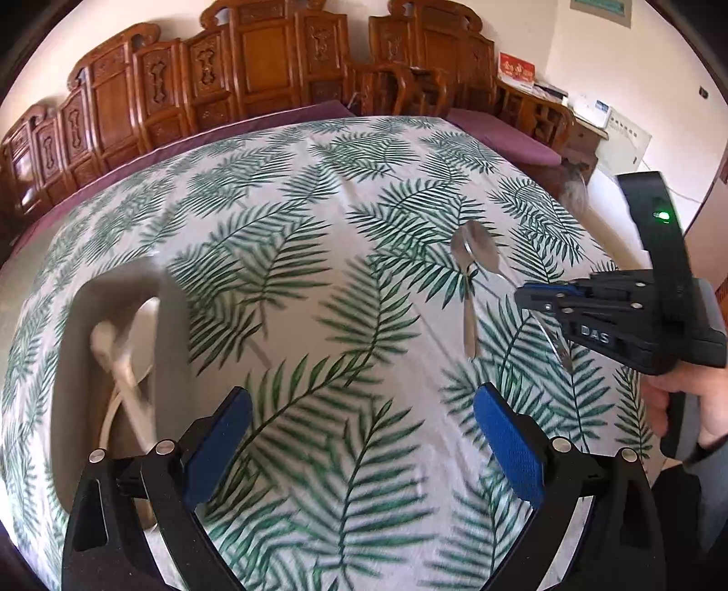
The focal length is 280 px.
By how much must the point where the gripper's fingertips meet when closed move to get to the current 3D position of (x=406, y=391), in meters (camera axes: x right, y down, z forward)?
(0.030, 0.022, 0.056)

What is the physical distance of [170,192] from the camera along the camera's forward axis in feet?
1.101

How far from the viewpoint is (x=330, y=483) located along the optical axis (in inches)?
5.84

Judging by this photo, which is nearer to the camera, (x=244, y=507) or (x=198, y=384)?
(x=244, y=507)

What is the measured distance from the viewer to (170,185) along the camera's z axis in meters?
0.350

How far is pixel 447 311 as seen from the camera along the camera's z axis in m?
0.227

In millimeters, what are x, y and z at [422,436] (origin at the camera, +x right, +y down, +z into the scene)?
(39, 84, 168)

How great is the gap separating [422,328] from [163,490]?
198 mm

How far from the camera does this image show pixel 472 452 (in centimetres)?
16.1

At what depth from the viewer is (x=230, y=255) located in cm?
25.2

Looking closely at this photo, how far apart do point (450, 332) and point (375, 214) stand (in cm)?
15.8

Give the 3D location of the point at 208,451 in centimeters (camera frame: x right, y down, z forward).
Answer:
(-5.1, 4.7, 7.3)

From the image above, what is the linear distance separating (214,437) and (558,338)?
27.0cm

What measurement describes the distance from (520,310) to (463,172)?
26.6 centimetres

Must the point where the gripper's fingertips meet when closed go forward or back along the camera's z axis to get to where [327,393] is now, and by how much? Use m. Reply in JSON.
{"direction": "forward", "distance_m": 0.053}

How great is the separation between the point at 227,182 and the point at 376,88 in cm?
66.4

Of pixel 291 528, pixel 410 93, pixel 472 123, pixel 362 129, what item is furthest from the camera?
pixel 472 123

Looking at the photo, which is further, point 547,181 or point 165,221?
point 547,181

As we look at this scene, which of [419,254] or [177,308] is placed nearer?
[177,308]

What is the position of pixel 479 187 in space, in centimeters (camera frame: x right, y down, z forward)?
(17.0, -17.8, 35.8)

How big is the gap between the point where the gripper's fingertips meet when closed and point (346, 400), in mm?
58

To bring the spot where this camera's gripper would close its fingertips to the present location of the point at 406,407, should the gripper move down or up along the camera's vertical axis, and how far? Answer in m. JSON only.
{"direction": "down", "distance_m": 0.031}

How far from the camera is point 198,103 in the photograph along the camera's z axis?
0.750 metres

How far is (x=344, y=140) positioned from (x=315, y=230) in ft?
0.876

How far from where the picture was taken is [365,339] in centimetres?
20.9

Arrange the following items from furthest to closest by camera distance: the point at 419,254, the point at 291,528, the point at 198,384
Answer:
the point at 419,254 > the point at 198,384 > the point at 291,528

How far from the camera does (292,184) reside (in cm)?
33.3
